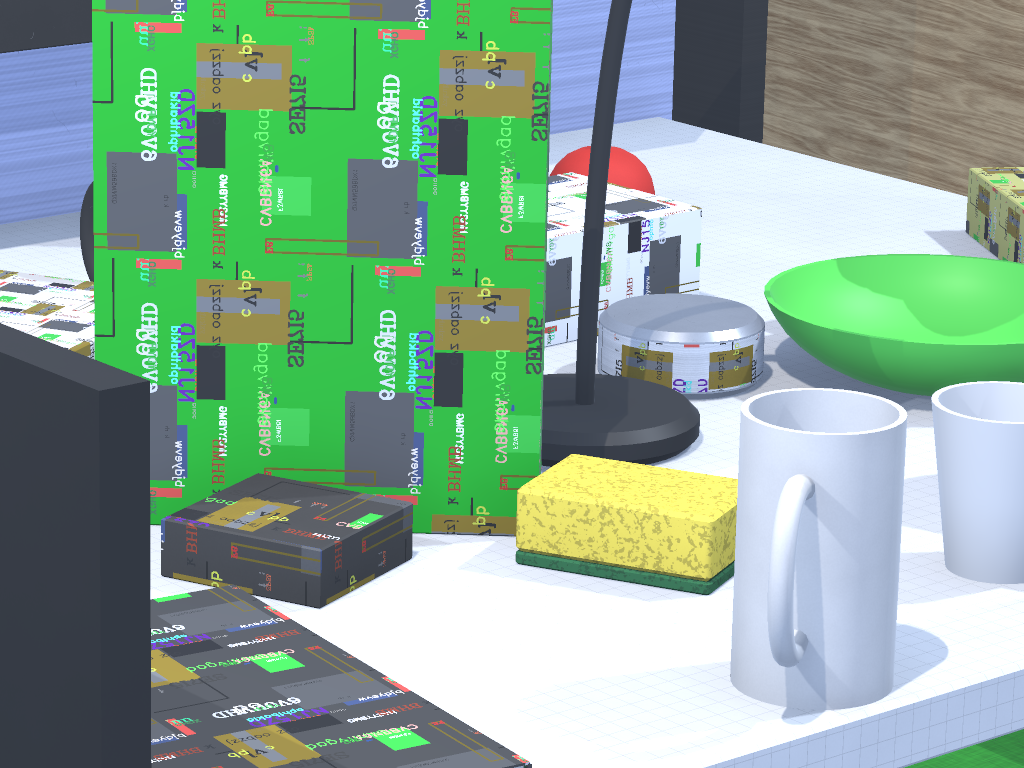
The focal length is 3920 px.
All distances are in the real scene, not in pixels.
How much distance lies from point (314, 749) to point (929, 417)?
23.06 inches

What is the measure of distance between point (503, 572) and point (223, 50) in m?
0.258

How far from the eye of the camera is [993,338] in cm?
207.4

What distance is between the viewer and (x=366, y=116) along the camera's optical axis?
1710 mm

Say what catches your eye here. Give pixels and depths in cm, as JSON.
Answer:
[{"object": "mug", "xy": [817, 547], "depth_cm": 154.0}, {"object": "sponge", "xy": [629, 523], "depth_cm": 169.5}]

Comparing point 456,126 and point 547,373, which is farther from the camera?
point 547,373

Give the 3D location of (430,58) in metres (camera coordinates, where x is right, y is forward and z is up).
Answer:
(-0.035, 1.702, 0.141)

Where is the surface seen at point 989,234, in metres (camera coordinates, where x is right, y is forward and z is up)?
(0.279, 2.286, 0.087)

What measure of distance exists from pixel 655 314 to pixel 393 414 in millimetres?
289

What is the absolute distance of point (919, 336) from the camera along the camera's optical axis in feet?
6.830

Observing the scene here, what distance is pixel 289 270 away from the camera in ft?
5.676

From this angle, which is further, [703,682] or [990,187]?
[990,187]

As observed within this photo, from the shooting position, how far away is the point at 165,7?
1.699m

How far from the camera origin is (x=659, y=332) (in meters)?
1.971

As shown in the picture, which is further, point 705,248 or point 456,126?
point 705,248

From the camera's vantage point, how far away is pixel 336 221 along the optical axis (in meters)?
1.723

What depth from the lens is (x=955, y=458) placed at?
1701 mm

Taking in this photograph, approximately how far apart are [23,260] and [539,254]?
0.574m
